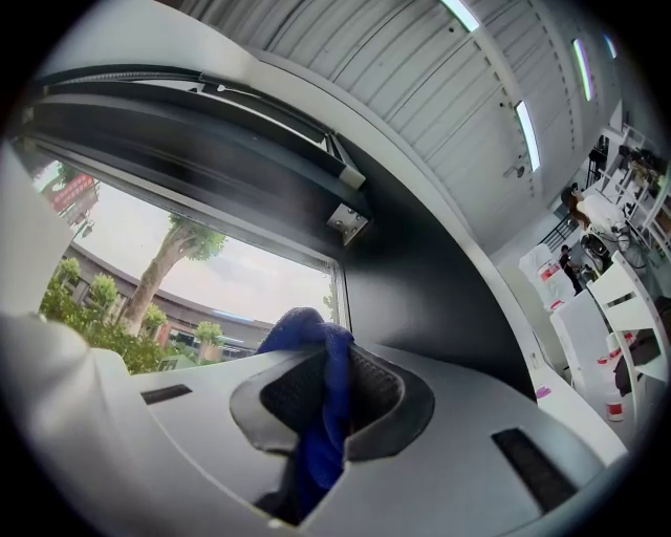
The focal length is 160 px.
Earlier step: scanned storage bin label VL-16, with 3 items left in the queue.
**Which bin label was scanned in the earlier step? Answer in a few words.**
Label VL-16

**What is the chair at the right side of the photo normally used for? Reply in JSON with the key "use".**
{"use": "sitting on"}

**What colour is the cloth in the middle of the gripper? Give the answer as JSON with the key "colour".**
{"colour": "blue"}

**Find the real distance, not the image one, between point x=303, y=170 and the blue cloth located at x=336, y=396. Reply in plain English.**
Best guess: 0.19 metres.

**Find the distance between the blue cloth located at x=336, y=396 and the camera. Reply in plain English.**
Somewhere near 0.09 metres.

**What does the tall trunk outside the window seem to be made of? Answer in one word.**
Wood

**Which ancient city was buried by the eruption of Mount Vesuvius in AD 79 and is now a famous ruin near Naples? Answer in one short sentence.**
The city was Pompeii.

